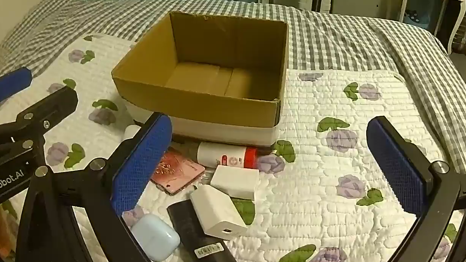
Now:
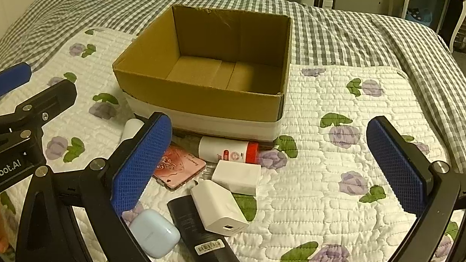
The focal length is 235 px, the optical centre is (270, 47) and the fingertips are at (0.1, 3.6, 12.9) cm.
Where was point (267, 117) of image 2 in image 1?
[265, 123]
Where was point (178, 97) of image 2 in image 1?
[176, 103]
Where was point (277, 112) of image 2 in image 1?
[274, 117]
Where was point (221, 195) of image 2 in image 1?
[220, 200]
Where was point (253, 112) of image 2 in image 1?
[251, 118]
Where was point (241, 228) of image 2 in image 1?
[240, 231]
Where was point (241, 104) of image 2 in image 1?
[239, 110]
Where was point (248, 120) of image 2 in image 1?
[246, 126]
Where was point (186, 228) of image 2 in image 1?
[186, 232]
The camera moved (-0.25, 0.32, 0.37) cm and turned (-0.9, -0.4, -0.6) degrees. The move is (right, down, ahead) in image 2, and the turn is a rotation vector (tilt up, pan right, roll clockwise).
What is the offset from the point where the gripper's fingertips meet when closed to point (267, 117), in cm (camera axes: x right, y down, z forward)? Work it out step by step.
Same point in image 1: (265, 123)
Lens distortion: small
Corrected for the turn = (265, 123) rotated by (0.9, 0.4, 0.6) degrees = (266, 119)
Shift in y = 119 - 117 = 2 px, too small to triangulate
Depth ≈ 25.3 cm
Right of the camera ≈ -0.2 cm
Down from the camera ≈ 7.8 cm
From the fingertips = (right, down, depth) - fingertips = (-0.2, 7.8, 25.3) - (0.1, 3.6, 12.9) = (-0.3, 4.2, 12.4) cm
Is that point where the fingertips would close? no
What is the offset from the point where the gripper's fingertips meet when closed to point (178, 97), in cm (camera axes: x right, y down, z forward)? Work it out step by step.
Same point in image 1: (176, 103)
Lens distortion: small
Corrected for the turn = (176, 103) rotated by (0.9, 0.4, 0.6) degrees = (178, 98)
Shift in y = 98 - 97 = 1 px, too small to triangulate
Depth ≈ 24.6 cm
Right of the camera ≈ -10.3 cm
Down from the camera ≈ 5.6 cm
From the fingertips = (right, down, depth) - fingertips = (-10.3, 5.6, 24.6) - (0.1, 3.6, 12.9) = (-10.4, 2.0, 11.7) cm
Is that point where the fingertips would close? no
